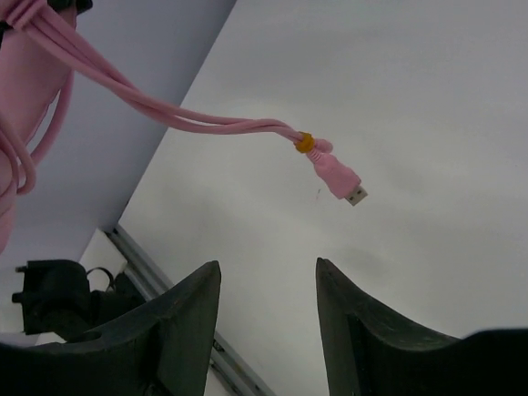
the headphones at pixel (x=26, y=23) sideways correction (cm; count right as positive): -12.9
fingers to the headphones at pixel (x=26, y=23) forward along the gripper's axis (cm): 12.1
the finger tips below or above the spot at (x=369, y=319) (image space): above
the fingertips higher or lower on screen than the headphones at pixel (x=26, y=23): lower
